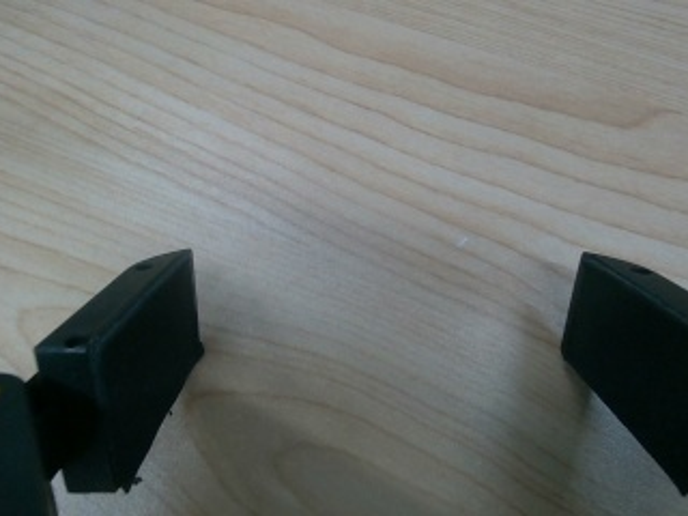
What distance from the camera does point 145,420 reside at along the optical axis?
0.234 ft

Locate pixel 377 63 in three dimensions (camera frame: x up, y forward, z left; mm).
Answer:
(61, 146, -10)

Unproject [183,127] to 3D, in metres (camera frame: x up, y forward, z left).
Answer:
(0.037, 0.133, 0.046)

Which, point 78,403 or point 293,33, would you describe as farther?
point 293,33

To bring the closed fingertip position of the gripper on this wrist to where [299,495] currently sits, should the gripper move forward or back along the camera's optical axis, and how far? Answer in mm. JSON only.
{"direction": "back", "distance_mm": 19}

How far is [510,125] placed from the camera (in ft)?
0.44

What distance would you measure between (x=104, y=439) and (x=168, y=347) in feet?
0.06

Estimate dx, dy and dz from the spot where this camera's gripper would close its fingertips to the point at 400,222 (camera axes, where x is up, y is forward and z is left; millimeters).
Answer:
(16, 8, -8)

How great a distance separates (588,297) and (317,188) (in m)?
0.07

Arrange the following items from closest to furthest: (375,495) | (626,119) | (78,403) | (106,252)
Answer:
(78,403) → (375,495) → (106,252) → (626,119)

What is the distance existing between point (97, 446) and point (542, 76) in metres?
0.15

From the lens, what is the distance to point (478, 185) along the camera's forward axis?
0.13m

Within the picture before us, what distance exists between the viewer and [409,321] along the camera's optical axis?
11.0cm

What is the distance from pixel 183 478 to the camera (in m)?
0.10

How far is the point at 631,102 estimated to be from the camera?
140mm

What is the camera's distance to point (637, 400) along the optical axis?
0.246 feet

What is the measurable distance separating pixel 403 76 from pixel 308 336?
0.09m

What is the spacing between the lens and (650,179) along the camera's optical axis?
12.8 cm

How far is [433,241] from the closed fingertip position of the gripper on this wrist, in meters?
0.02

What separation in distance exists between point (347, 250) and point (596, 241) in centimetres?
6.3

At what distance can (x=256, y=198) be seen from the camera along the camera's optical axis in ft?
0.41

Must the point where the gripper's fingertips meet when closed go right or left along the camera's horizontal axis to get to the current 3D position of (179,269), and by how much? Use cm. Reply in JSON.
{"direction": "left", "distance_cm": 3.6}

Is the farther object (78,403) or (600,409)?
(600,409)

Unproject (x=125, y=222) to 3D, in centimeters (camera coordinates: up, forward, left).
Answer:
(0.9, 12.0, 5.7)

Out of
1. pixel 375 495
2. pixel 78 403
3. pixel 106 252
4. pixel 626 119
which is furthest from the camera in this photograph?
pixel 626 119

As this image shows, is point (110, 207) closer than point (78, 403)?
No

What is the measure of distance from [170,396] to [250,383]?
0.084 ft
